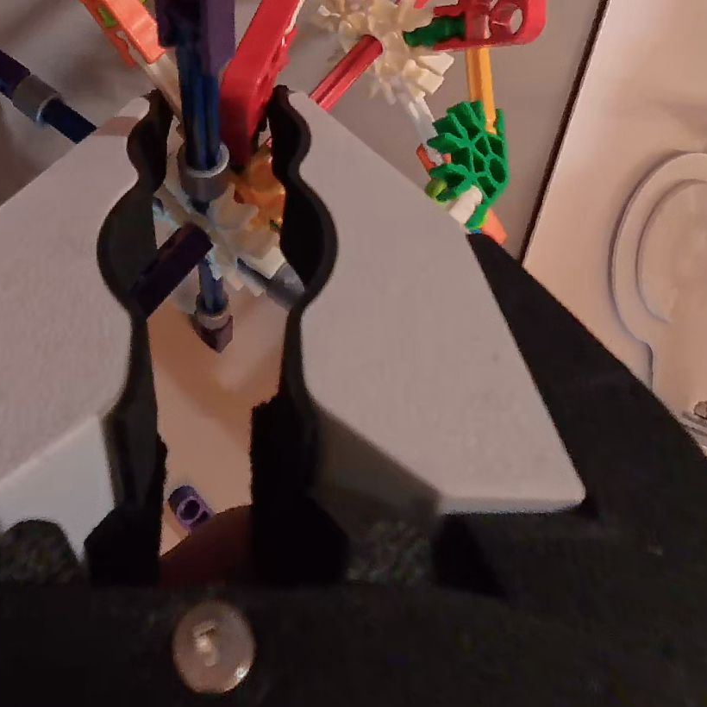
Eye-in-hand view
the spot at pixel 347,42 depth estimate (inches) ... 7
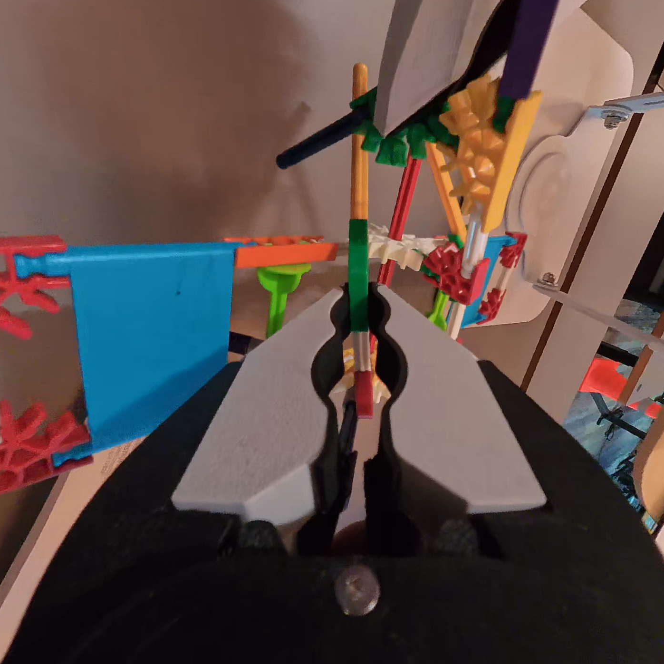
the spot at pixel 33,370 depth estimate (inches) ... 7
